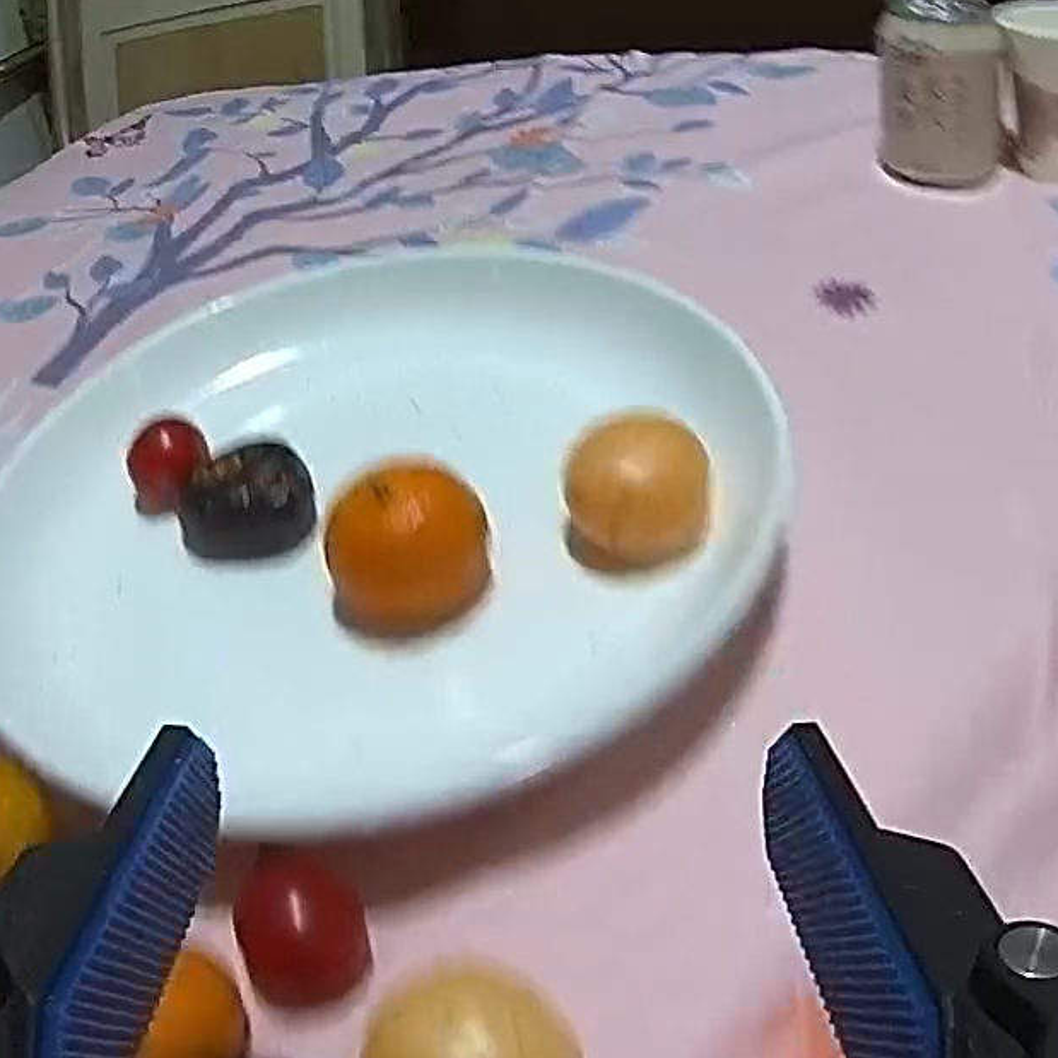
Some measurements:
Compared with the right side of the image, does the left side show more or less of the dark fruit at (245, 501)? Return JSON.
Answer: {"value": "more"}
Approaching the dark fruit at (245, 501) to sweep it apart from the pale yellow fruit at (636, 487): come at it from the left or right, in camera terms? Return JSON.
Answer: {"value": "right"}
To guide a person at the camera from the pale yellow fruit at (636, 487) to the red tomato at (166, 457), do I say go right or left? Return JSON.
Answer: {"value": "left"}
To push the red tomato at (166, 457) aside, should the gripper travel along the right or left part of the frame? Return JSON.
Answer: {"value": "left"}
